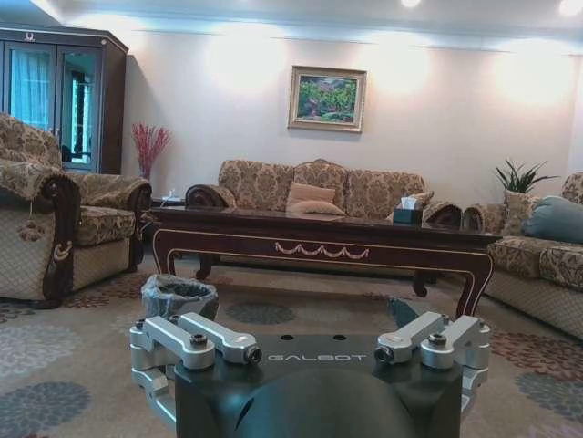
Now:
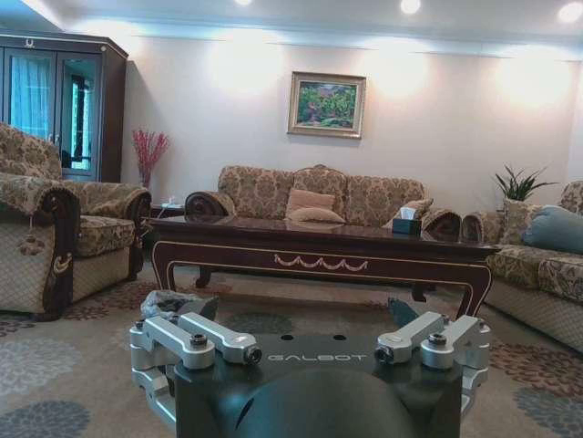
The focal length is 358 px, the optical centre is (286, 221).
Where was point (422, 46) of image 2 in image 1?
[423, 40]
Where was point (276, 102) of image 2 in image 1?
[276, 96]
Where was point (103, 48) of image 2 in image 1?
[103, 42]
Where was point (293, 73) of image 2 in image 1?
[293, 67]
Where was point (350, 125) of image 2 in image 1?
[350, 119]
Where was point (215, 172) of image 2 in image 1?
[215, 167]
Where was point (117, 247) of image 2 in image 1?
[117, 237]
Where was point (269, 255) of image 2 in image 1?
[270, 242]
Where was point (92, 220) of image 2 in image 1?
[92, 209]
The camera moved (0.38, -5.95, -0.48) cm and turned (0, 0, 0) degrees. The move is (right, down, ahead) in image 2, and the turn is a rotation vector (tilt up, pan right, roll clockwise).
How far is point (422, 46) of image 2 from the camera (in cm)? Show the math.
In image 1: (423, 40)
Lens distortion: small
With the camera's turn undone = (423, 40) rotated by (0, 0, 0) degrees = (423, 40)
Parallax in y = 40 − 46 = -6 px, too small to triangulate
Estimated depth ≈ 375.4 cm
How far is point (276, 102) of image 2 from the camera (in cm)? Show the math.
In image 1: (276, 96)
Lens distortion: small
With the camera's turn undone = (276, 96) rotated by (0, 0, 0) degrees = (276, 96)
Parallax in y = 96 − 102 = -6 px, too small to triangulate
Estimated depth ≈ 384.3 cm
